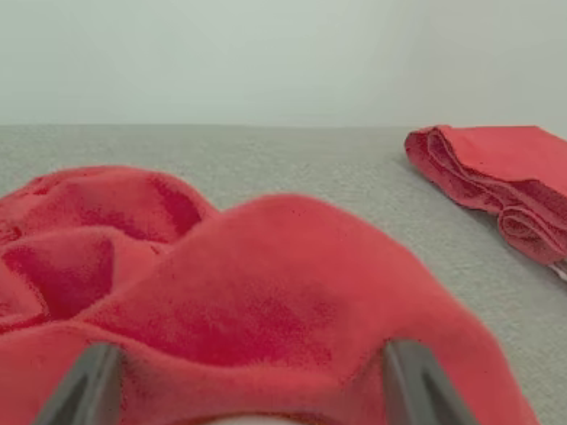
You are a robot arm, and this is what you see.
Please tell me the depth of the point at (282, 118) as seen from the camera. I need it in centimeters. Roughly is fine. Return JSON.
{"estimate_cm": 65}
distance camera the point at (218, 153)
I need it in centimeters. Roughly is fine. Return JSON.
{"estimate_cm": 37}
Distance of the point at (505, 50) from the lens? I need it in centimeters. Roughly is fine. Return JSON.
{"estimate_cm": 77}
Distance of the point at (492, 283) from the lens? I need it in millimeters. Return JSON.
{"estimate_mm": 336}
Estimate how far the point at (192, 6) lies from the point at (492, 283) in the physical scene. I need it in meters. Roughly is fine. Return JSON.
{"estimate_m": 0.33}
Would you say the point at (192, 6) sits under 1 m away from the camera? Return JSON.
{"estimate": true}
